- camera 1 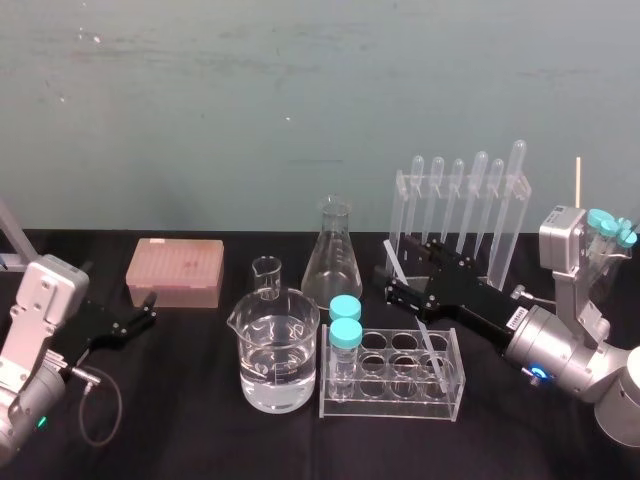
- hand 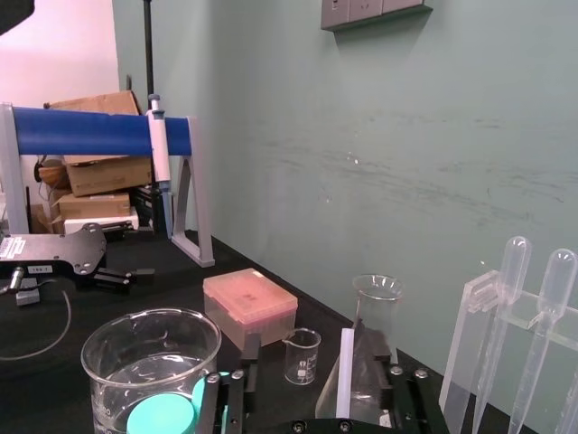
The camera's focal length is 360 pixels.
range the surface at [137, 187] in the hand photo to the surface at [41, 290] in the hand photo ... 138.5 centimetres.
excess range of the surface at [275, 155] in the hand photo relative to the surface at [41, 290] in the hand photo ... 52.7 centimetres.
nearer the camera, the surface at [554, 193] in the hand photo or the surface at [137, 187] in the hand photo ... The surface at [554, 193] in the hand photo.
